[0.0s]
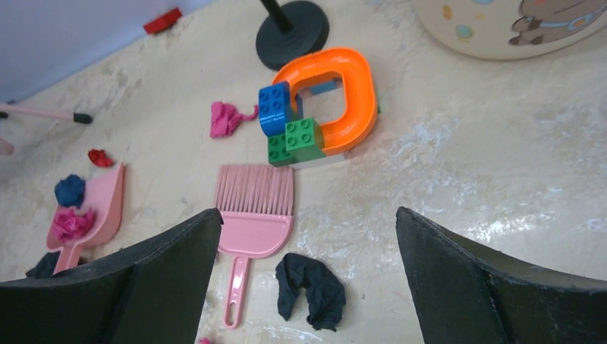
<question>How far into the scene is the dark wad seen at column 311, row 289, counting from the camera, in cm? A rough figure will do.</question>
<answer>It's about 31 cm away.</answer>
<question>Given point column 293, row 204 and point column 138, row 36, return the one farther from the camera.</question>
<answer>Point column 138, row 36 is the more distant one.</answer>
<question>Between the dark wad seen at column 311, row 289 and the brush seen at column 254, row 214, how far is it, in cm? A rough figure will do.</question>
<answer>roughly 11 cm</answer>
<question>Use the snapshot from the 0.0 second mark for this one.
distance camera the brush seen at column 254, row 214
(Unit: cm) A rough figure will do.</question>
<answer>Around 37 cm.</answer>
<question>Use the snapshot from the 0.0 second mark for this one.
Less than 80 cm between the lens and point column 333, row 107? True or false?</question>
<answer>True</answer>
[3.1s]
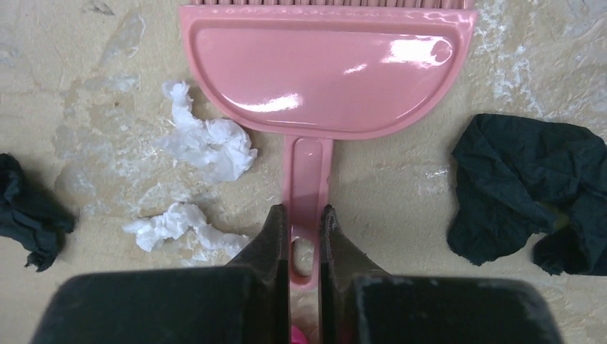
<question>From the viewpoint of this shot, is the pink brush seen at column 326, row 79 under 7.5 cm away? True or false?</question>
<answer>False</answer>
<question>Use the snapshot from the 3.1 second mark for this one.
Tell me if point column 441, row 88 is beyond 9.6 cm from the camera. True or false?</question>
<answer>True</answer>
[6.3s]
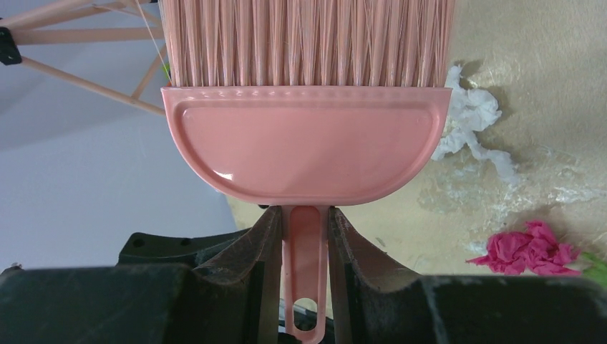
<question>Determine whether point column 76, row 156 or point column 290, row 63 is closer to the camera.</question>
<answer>point column 290, row 63</answer>
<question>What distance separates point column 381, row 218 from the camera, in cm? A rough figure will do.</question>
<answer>Maybe 34 cm.</answer>
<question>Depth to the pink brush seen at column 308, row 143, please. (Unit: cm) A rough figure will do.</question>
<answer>I'd say 13 cm.</answer>
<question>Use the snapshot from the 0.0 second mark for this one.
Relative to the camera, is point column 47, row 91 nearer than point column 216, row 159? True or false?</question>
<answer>False</answer>
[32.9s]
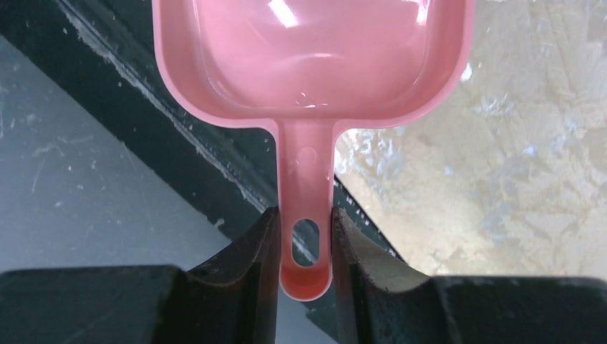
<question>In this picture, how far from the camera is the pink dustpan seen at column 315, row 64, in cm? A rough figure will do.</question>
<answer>Roughly 16 cm.</answer>
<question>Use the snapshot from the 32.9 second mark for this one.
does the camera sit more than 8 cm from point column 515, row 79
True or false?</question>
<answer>True</answer>
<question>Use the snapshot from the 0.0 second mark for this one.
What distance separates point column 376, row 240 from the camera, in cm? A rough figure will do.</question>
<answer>Estimated at 32 cm.</answer>
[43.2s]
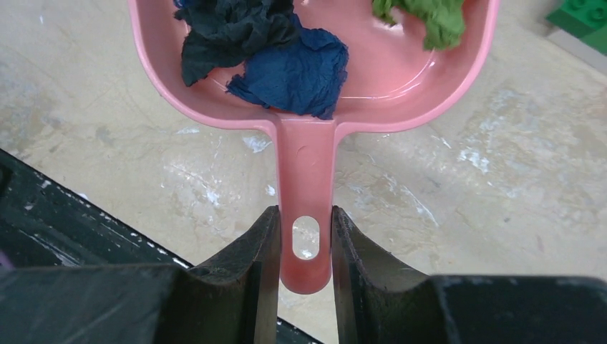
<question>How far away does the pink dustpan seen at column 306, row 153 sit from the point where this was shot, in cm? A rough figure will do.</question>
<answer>Estimated at 13 cm.</answer>
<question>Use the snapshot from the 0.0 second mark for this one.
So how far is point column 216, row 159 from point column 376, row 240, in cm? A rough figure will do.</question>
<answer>That's roughly 25 cm.</answer>
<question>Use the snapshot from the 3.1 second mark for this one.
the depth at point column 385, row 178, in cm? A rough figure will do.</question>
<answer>The depth is 15 cm.</answer>
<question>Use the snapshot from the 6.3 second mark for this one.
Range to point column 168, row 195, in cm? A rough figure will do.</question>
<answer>Maybe 70 cm.</answer>
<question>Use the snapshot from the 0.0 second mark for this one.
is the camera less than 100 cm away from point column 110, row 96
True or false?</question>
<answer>True</answer>
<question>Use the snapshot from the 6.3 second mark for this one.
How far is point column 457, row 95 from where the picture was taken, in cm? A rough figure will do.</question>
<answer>23 cm from the camera.</answer>
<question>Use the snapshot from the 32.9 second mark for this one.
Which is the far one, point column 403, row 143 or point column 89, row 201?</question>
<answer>Point column 89, row 201, I'd say.</answer>
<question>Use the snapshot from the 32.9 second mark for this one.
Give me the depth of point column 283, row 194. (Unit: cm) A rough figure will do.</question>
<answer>The depth is 14 cm.</answer>
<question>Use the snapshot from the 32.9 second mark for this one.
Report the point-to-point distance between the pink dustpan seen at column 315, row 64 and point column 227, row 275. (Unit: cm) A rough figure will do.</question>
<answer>About 12 cm apart.</answer>
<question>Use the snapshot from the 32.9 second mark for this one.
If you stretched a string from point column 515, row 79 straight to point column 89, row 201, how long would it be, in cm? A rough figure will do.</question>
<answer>~33 cm</answer>
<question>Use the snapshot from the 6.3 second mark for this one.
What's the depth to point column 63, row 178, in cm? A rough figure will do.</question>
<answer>The depth is 60 cm.</answer>
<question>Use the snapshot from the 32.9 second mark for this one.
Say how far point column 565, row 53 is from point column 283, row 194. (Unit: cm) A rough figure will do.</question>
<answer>It comes to 18 cm.</answer>
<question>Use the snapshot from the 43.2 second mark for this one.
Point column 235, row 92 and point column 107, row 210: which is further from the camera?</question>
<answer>Point column 107, row 210 is deeper.</answer>
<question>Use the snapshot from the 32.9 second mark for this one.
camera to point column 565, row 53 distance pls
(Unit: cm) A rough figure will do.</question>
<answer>Its depth is about 18 cm.</answer>
